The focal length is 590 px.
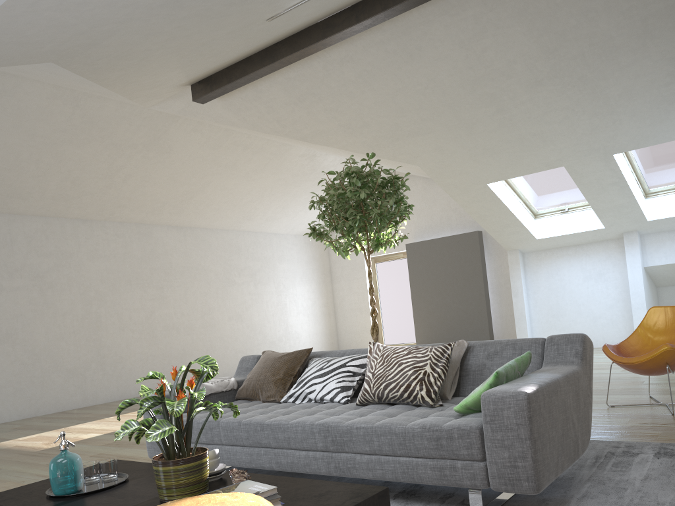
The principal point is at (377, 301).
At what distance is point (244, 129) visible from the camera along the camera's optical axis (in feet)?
24.5

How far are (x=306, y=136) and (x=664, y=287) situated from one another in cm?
617

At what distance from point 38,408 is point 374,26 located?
21.7 feet

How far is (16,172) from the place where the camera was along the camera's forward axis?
7240 mm

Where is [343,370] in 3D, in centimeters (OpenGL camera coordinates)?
(-20, -41, -345)

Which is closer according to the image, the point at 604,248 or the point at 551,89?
the point at 551,89

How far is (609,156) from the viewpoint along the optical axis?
7.02m

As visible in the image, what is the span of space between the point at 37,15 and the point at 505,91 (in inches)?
176

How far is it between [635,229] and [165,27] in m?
7.10

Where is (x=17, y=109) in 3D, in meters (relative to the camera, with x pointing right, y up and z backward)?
(-3.90, 2.08, -6.34)

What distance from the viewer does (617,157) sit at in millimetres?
7159

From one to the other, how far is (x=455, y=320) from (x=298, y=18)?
281 inches

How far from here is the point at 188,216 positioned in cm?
995

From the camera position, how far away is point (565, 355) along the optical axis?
2.90 metres

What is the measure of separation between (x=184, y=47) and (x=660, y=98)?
15.2 feet

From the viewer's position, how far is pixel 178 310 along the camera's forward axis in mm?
9951

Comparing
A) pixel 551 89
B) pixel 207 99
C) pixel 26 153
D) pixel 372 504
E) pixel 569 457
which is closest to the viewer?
pixel 372 504

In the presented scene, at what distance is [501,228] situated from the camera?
9.09 metres

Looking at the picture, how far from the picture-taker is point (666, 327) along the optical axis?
14.9 feet

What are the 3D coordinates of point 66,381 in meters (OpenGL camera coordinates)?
(-4.42, -1.13, -8.32)

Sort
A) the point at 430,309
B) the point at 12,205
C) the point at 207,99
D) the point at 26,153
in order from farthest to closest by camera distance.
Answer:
1. the point at 430,309
2. the point at 12,205
3. the point at 26,153
4. the point at 207,99

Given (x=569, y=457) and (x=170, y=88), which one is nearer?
(x=569, y=457)
